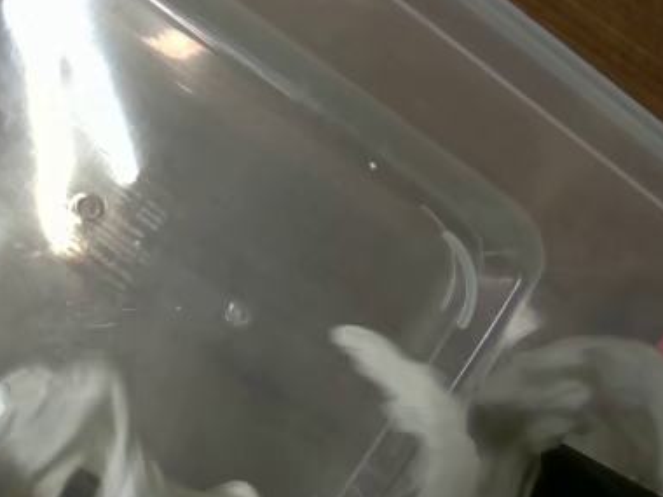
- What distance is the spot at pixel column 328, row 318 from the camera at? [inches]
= 8.7
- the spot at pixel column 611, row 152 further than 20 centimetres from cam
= yes
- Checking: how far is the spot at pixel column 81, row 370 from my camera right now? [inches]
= 8.0
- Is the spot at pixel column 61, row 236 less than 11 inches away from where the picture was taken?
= yes
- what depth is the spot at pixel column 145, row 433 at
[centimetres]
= 20.6
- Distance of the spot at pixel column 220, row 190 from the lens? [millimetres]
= 216
